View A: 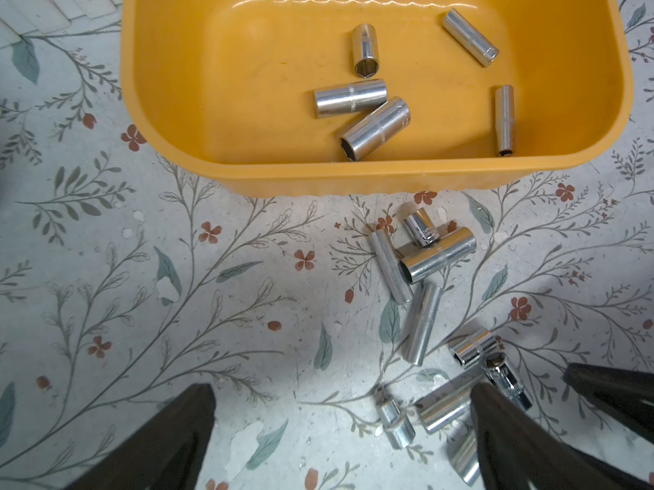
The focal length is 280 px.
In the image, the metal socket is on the right.
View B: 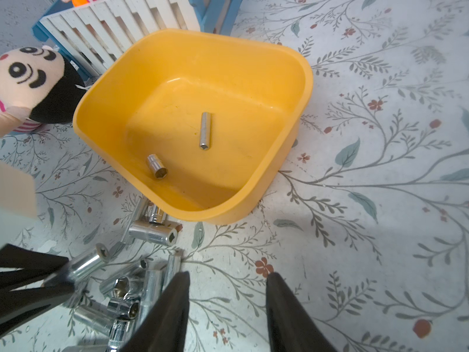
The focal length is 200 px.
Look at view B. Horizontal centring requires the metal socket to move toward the right.
